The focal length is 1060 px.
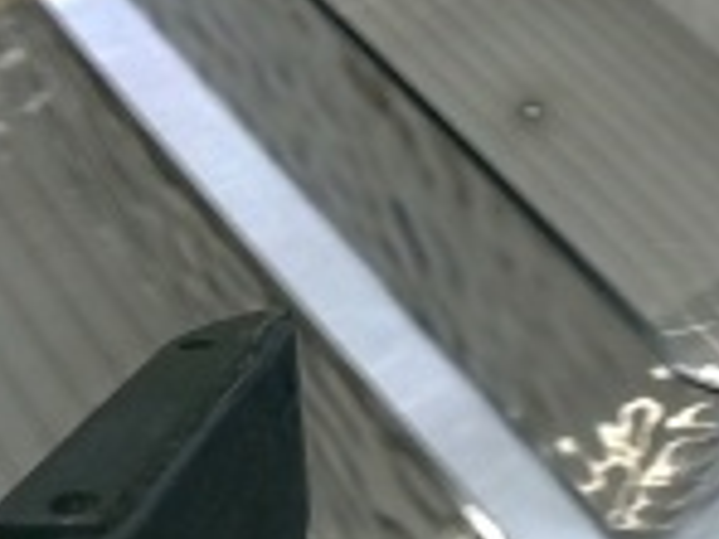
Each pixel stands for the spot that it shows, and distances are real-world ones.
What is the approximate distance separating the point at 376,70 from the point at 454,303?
0.06m

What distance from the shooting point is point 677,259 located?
292 millimetres

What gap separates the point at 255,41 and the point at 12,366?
10.0cm

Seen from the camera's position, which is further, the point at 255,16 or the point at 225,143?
the point at 225,143

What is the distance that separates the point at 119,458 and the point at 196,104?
263 mm

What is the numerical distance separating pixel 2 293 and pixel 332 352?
0.422ft

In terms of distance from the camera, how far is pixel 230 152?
1.050 ft

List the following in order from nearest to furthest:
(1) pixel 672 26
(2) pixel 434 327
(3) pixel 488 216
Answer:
(3) pixel 488 216 → (2) pixel 434 327 → (1) pixel 672 26

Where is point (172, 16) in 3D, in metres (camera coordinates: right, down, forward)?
(-0.053, -0.074, 0.332)

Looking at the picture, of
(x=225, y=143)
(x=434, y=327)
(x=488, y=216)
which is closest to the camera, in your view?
(x=488, y=216)

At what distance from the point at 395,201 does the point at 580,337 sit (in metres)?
0.07

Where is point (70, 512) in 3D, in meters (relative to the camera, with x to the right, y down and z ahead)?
(-0.018, 0.016, 0.072)

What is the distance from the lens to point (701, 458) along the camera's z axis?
20.3 centimetres

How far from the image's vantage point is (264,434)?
0.09m

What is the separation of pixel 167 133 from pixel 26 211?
0.148 ft

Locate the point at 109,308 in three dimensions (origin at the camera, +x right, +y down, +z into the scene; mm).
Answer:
(-60, 10, 283)

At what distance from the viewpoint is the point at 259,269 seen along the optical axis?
0.652 ft

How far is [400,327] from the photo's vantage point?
0.28 metres

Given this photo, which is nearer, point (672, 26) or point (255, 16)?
point (255, 16)

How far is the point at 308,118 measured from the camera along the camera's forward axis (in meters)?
0.28

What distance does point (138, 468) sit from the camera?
0.249 ft

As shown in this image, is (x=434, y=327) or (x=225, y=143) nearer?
(x=434, y=327)

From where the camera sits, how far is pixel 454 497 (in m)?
0.17
